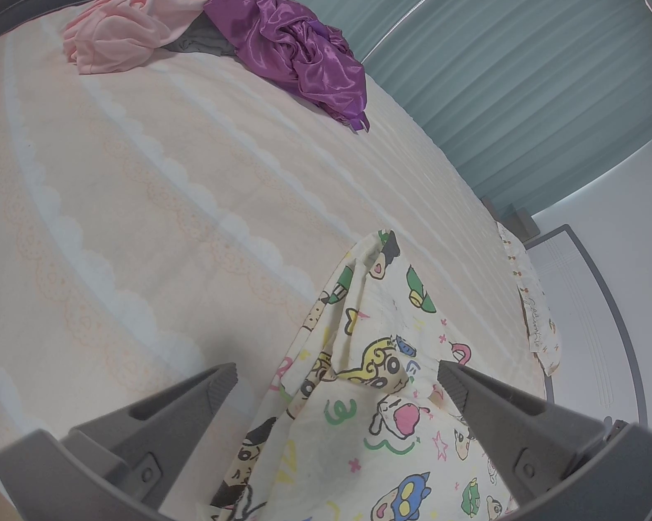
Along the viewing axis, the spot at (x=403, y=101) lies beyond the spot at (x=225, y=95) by 92.7 cm.
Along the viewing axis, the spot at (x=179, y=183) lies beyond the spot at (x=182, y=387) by 5.8 cm.
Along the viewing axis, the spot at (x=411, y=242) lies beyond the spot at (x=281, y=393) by 15.5 cm.
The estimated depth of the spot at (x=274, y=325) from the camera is 11.9 cm.
